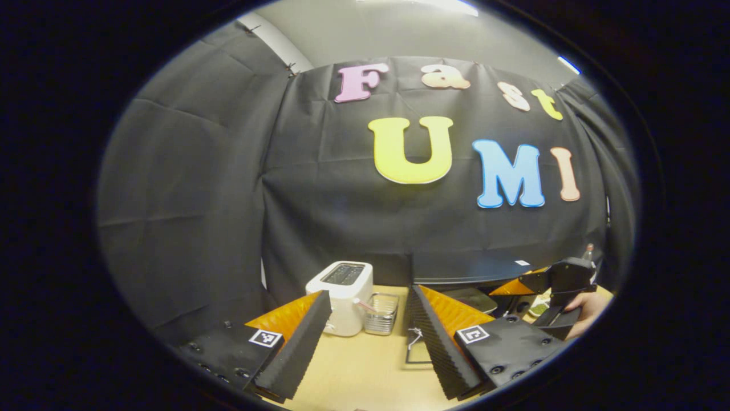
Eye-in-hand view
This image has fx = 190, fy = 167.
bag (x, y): Not in the image.
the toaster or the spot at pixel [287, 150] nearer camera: toaster
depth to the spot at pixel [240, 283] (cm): 51.4
